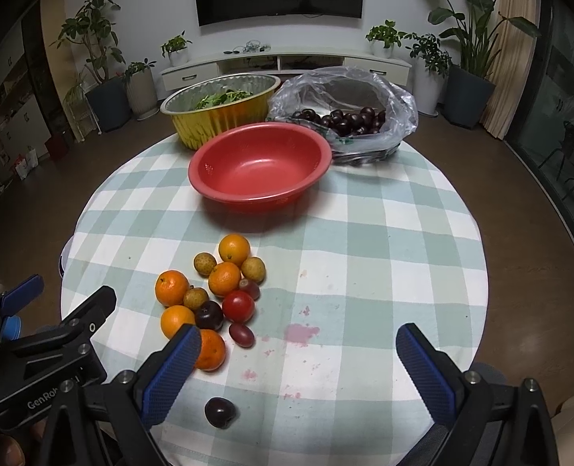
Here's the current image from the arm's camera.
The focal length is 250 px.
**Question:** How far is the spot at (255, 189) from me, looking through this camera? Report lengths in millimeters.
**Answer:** 359 mm.

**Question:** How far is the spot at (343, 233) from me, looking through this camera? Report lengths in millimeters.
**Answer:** 302 mm.

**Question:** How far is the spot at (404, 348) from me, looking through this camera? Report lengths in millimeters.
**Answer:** 90 mm.

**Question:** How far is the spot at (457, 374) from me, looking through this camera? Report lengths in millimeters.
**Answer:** 58 mm.

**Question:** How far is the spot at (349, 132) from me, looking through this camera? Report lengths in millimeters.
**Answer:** 416 mm.

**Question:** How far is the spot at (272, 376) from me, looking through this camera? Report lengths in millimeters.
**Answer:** 197 mm.

